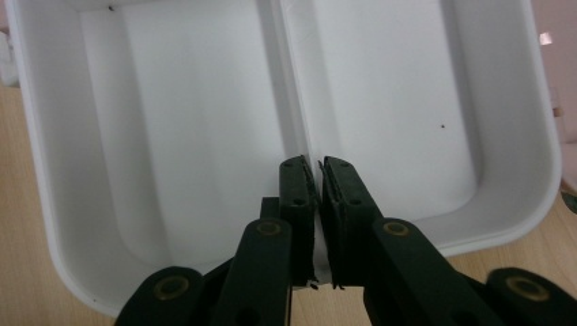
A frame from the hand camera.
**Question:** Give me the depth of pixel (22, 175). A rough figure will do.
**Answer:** Looks like 20 cm.

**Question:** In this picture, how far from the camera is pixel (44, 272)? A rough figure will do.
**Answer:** The depth is 20 cm.

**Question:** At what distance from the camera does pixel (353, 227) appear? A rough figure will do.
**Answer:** That's 8 cm.

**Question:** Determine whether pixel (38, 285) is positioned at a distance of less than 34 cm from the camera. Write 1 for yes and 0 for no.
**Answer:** 1

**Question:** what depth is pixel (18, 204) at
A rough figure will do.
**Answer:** Roughly 20 cm.

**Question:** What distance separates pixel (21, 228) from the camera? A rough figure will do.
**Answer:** The depth is 20 cm.

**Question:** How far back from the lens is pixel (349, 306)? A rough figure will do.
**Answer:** Looks like 22 cm.

